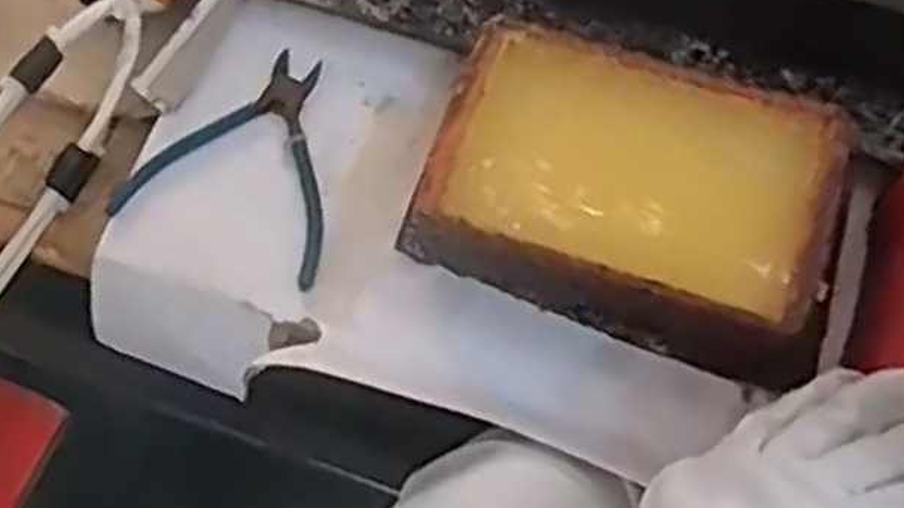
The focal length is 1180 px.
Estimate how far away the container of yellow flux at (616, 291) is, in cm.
62.6
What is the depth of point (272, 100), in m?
0.683
